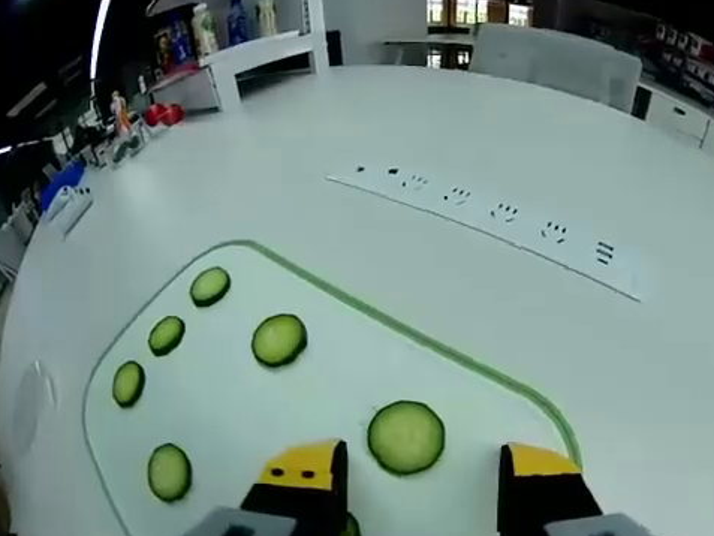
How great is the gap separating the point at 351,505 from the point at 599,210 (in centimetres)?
28.7

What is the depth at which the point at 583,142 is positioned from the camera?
322 mm

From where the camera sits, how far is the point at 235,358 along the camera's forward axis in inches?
6.49

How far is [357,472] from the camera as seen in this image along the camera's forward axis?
0.114 meters

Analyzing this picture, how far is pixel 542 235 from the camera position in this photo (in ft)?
0.659

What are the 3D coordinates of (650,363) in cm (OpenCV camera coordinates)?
(16.3, 5.2, 11.4)

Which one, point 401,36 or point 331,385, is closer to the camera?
point 331,385

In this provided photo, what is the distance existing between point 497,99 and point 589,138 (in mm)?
192

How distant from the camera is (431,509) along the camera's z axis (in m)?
0.096

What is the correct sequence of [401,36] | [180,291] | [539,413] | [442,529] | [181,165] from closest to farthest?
[442,529]
[539,413]
[180,291]
[181,165]
[401,36]

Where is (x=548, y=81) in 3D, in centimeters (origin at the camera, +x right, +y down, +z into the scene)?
(44.8, -49.0, 58.7)

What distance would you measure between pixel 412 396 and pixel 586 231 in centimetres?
18.8

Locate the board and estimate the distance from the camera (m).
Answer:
(342, 382), 0.145 m

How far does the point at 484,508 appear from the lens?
0.091 m

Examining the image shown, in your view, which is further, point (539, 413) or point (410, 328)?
point (410, 328)

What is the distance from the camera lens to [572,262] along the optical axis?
7.00 inches

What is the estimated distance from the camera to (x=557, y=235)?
0.199m

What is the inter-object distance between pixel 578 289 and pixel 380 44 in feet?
9.518
